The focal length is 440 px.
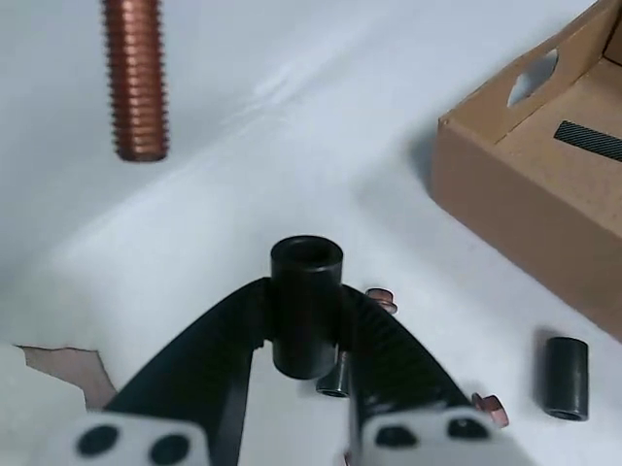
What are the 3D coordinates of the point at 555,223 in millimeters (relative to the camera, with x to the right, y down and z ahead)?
(110, -4, 205)

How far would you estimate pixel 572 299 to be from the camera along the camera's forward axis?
22.5 cm

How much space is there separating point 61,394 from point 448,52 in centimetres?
34.7

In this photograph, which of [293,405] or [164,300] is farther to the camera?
[164,300]

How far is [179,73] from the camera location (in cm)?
36.4

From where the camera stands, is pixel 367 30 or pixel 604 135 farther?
pixel 367 30

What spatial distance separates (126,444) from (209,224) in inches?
8.43

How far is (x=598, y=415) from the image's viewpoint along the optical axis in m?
0.20

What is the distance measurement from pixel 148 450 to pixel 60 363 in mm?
204

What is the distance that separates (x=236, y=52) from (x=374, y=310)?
0.32 m

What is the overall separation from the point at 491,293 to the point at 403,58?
20.5cm

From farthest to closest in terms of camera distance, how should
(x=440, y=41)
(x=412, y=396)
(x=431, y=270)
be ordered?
(x=440, y=41) → (x=431, y=270) → (x=412, y=396)

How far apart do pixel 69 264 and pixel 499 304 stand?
0.26m

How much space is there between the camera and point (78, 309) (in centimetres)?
25.7

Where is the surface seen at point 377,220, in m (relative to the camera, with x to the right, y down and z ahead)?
(0.036, -0.008, 0.268)

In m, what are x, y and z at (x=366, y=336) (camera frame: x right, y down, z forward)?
(0.012, 0.026, 0.110)

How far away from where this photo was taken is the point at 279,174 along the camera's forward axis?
29.5 cm

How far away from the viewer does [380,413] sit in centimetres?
8.2

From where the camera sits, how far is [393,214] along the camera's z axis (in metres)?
0.27

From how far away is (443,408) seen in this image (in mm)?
83

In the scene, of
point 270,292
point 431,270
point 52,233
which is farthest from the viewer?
point 52,233

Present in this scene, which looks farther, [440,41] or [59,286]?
[440,41]

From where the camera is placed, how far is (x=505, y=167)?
0.21 meters
